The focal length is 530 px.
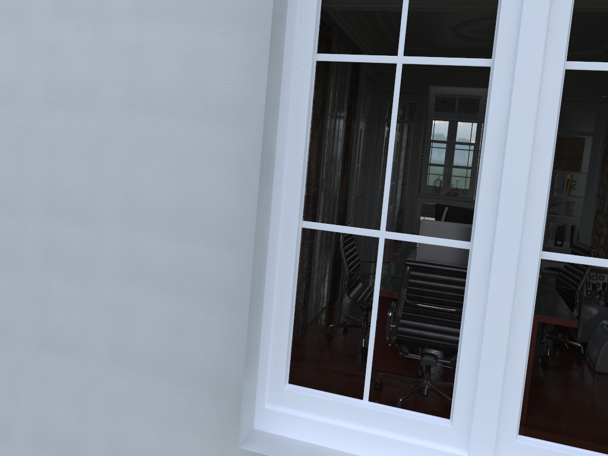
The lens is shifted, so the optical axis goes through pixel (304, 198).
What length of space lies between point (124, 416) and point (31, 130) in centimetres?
123

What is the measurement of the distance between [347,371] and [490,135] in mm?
2908

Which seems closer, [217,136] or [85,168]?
[217,136]

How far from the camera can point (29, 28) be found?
215cm

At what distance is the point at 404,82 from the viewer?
707 centimetres

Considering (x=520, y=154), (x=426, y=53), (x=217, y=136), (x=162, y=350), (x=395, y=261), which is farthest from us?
(x=426, y=53)

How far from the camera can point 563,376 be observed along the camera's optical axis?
4294 mm

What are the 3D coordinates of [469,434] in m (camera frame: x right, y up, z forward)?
(0.51, -0.72, 1.60)

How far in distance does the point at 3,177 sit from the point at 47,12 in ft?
2.34

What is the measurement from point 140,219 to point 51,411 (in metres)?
0.95

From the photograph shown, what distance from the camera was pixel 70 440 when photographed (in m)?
2.21

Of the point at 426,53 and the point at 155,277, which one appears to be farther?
the point at 426,53

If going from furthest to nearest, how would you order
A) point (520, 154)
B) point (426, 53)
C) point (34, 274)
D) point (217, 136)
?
1. point (426, 53)
2. point (34, 274)
3. point (217, 136)
4. point (520, 154)

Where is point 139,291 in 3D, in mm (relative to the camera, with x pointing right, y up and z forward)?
(-648, -367, 2069)

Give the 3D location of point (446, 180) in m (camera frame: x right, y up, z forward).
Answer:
(2.00, 0.25, 7.35)

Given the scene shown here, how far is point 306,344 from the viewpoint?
451cm

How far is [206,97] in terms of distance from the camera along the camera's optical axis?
6.34ft

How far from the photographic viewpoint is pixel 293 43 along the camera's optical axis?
5.52 feet

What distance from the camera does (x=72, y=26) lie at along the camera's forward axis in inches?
82.1

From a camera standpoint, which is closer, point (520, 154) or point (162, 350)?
point (520, 154)

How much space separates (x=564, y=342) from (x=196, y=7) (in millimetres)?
4440

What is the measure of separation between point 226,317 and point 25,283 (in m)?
0.94

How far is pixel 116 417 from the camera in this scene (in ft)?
7.02
